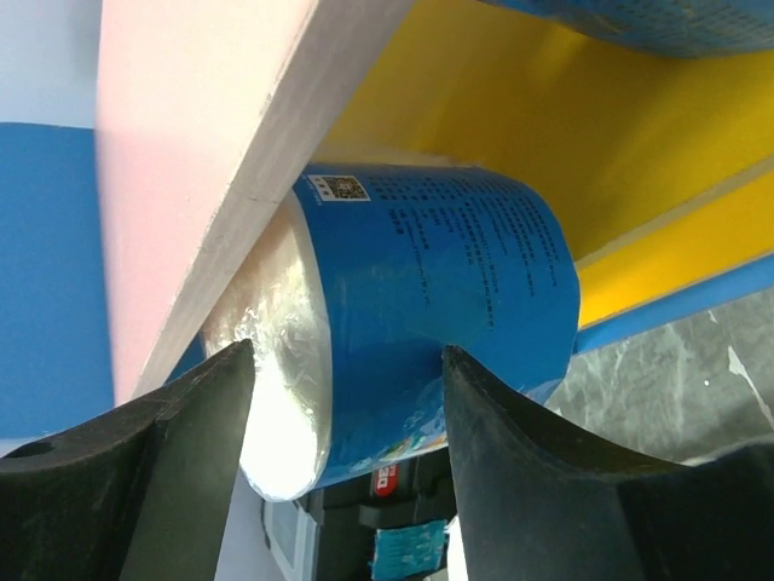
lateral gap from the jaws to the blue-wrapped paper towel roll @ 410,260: Right by 18 mm.
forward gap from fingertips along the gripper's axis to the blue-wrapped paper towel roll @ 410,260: 15 mm.
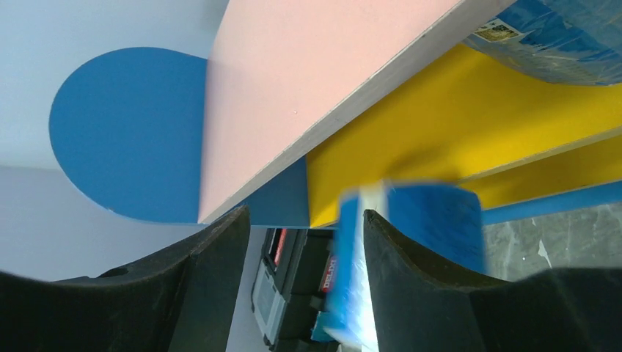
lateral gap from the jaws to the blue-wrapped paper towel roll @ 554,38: Right by 95 mm.
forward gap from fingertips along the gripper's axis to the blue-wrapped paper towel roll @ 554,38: 34 mm.
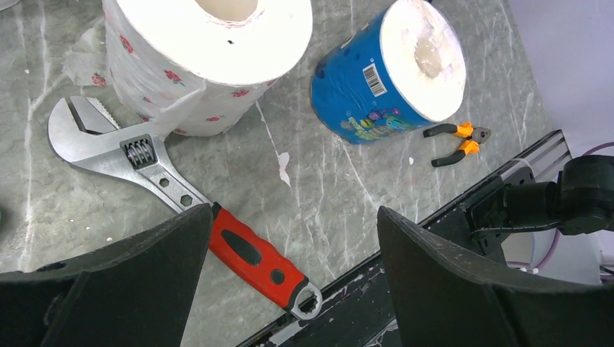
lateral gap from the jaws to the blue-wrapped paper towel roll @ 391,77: Right by 71 mm.
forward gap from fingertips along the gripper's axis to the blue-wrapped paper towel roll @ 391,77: 131 mm.
